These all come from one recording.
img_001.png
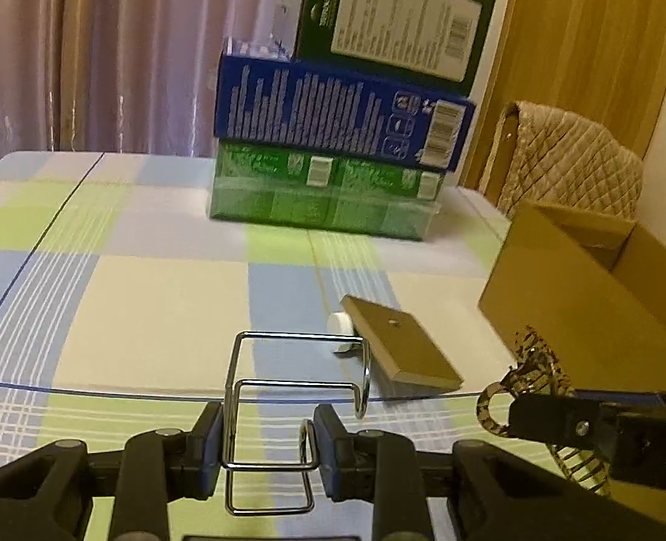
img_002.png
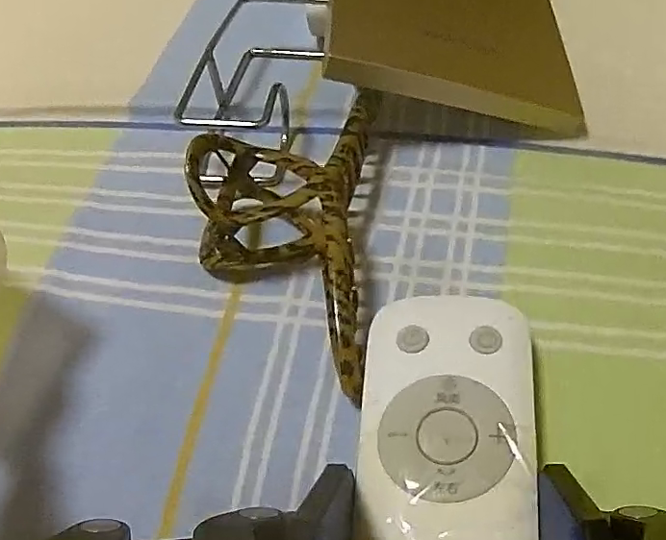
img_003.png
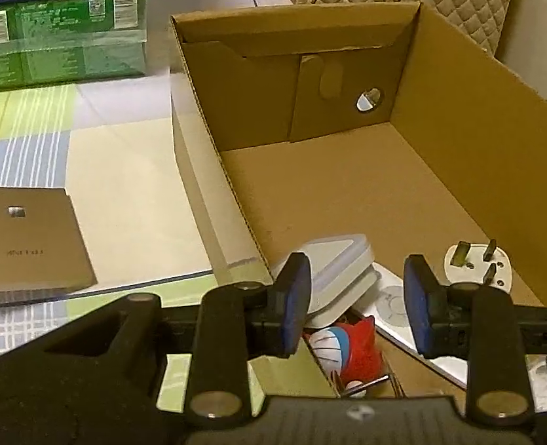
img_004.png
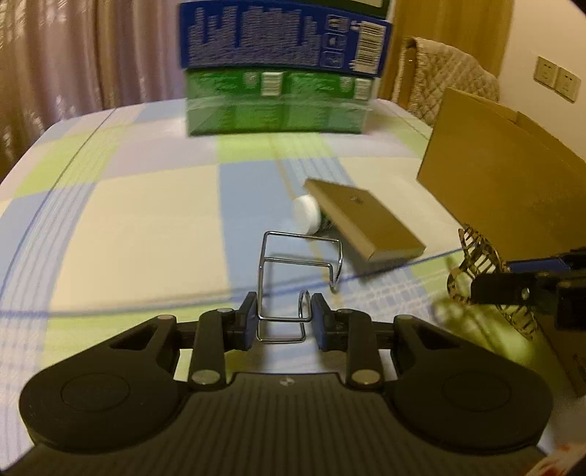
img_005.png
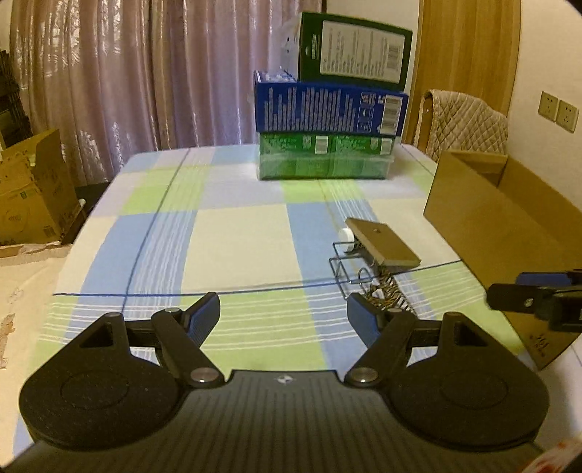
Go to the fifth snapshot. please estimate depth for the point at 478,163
0.39 meters
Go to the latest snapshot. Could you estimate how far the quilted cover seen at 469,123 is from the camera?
0.65 meters
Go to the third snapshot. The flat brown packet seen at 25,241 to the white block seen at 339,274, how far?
0.21 meters
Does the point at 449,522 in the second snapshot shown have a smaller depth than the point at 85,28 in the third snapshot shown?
Yes
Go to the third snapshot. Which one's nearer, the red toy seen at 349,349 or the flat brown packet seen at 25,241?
The red toy
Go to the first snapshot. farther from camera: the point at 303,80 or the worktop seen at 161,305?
The point at 303,80
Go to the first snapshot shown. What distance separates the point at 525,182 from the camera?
0.75 meters
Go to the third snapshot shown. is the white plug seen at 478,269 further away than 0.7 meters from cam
No
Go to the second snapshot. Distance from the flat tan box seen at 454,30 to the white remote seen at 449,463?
0.15 meters
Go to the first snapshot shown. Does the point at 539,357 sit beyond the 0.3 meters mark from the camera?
No
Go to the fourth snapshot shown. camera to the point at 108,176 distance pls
0.26 meters
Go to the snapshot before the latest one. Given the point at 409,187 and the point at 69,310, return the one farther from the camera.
The point at 409,187
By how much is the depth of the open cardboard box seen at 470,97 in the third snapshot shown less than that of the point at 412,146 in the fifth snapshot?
0.38 meters
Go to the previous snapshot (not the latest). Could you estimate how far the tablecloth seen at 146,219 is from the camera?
0.22 meters
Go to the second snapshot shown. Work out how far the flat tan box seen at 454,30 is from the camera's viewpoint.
0.23 meters
